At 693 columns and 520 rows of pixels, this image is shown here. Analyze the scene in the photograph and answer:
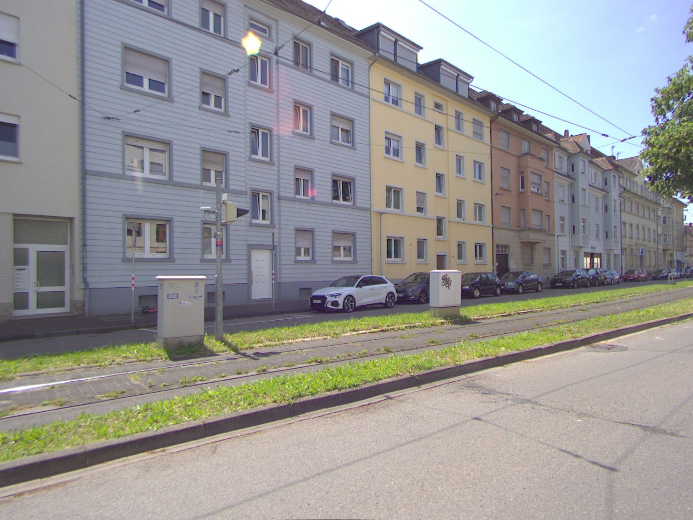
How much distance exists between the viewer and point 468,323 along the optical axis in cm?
1224

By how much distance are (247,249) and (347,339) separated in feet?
35.8

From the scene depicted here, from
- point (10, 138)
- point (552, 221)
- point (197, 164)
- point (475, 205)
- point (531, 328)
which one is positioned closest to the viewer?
point (531, 328)

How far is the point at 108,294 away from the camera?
1483 centimetres

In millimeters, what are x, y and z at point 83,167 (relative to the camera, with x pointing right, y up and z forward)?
(-8999, 3030, 14373)

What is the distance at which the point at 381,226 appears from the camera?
25.4 m

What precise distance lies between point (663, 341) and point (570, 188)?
42515mm

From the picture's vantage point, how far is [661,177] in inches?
1070

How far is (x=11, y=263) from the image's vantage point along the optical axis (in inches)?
533

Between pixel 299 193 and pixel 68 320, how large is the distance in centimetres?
1154

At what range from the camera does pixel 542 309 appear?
16263 millimetres

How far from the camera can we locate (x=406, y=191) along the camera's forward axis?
27.1 metres

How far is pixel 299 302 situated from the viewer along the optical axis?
1906cm

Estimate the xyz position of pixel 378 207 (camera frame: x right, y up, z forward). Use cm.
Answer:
(189, 296, 2513)

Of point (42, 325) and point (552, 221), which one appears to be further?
point (552, 221)

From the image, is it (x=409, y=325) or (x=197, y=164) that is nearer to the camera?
(x=409, y=325)

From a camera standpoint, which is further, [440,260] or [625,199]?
[625,199]

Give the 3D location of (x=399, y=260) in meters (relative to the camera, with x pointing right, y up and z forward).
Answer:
(3.24, -0.03, 26.36)

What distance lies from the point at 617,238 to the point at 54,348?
69076mm

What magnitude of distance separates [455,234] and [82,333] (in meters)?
24.8

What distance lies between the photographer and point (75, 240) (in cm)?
1417

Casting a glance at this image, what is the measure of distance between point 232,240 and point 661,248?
3527 inches

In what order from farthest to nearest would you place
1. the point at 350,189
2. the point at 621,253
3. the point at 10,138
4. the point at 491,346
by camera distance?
the point at 621,253, the point at 350,189, the point at 10,138, the point at 491,346
